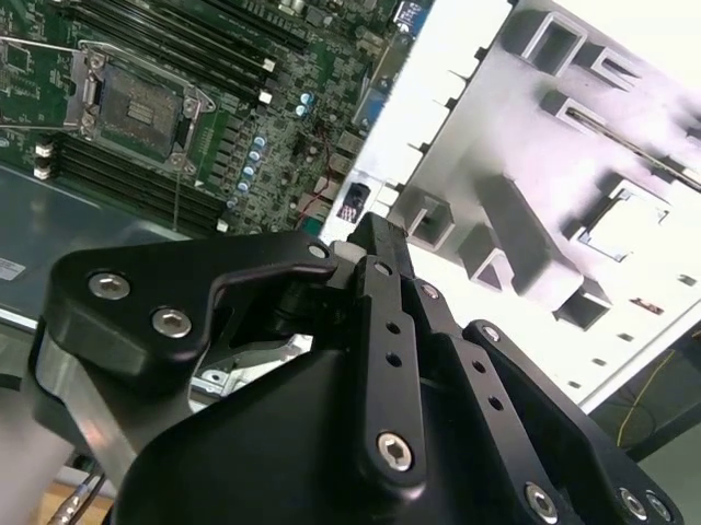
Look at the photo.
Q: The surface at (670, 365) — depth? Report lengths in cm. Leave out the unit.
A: 153.6
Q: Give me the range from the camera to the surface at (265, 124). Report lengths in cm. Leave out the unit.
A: 33.2
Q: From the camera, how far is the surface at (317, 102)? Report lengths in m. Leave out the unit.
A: 0.321
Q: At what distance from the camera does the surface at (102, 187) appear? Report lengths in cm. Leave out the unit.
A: 36.5
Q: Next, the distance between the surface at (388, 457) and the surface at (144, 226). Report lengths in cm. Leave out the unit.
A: 36.5
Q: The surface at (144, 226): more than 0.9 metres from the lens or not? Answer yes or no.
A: No.
